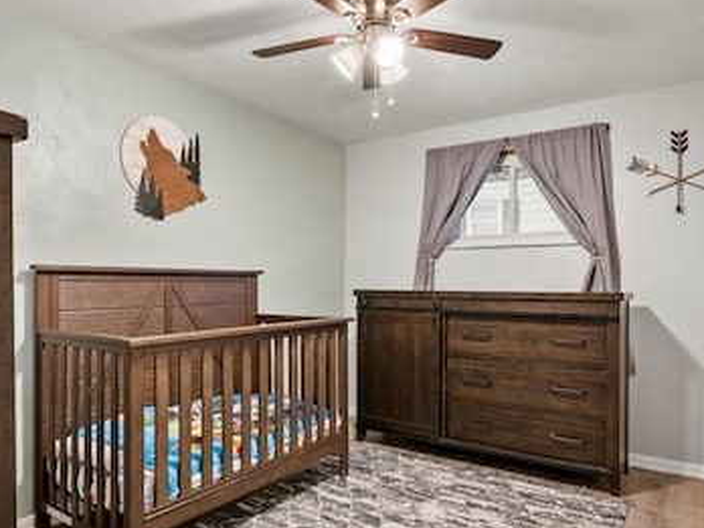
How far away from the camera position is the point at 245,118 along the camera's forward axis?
3681 mm

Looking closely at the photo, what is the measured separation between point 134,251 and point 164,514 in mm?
1424

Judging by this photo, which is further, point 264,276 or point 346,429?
point 264,276

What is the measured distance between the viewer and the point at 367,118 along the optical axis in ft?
13.0

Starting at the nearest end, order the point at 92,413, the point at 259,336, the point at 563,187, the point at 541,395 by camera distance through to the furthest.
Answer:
the point at 92,413 → the point at 259,336 → the point at 541,395 → the point at 563,187

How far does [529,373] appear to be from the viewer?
10.2 ft

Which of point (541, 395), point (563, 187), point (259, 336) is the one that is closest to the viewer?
point (259, 336)

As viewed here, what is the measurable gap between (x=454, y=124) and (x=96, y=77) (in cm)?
240

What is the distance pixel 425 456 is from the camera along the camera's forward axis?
11.2ft

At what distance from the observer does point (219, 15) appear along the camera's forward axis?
2465 millimetres

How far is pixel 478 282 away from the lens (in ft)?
13.1

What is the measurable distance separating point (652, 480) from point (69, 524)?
9.85 ft

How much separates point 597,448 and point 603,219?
54.5 inches

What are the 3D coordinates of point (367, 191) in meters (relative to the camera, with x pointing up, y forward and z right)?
(0.58, 4.56, 0.12)

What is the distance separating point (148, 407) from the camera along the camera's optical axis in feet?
8.76

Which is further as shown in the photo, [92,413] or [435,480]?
[435,480]

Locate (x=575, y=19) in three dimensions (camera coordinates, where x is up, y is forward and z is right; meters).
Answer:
(1.06, 2.54, 0.97)

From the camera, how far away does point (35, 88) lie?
8.26 ft

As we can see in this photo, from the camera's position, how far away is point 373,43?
2.21 meters

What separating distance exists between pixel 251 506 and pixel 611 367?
1941mm

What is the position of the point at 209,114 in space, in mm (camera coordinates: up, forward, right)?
(894, 3400, -864)

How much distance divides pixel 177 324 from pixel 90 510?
3.74 ft
